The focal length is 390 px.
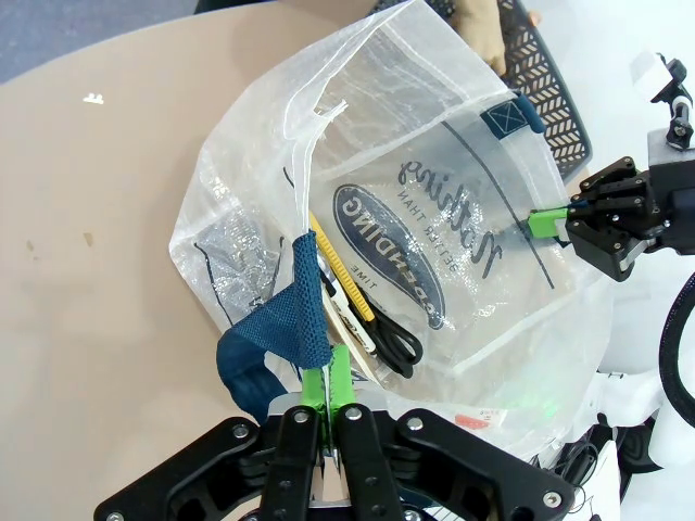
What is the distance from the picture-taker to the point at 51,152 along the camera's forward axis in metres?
0.288

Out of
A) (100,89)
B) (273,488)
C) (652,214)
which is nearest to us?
(273,488)

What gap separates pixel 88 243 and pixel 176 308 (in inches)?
4.23

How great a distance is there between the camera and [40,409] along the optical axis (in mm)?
270

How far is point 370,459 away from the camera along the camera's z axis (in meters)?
0.088

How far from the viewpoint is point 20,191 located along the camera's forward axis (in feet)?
0.892

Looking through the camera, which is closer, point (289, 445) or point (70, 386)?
point (289, 445)

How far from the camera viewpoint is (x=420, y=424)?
4.14 inches

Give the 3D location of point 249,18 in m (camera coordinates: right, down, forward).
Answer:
(-0.129, -0.319, 0.392)

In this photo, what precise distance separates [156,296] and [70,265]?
0.092 metres

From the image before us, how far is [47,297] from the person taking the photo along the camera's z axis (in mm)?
284

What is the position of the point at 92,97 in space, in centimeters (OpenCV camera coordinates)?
(-27.0, -18.9, 30.8)

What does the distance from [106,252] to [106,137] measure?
0.117m

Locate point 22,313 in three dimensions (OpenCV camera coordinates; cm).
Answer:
(-30.9, 3.0, 27.0)

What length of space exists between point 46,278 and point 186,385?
0.564 feet

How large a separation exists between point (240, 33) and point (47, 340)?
0.393 metres

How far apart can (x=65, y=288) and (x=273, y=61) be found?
333mm

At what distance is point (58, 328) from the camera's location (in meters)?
0.288

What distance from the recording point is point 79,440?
0.938 feet

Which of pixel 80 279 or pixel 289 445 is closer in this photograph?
pixel 289 445

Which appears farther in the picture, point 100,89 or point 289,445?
point 100,89

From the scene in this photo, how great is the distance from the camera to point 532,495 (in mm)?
75

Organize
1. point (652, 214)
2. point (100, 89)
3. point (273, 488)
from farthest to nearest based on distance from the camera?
1. point (100, 89)
2. point (652, 214)
3. point (273, 488)
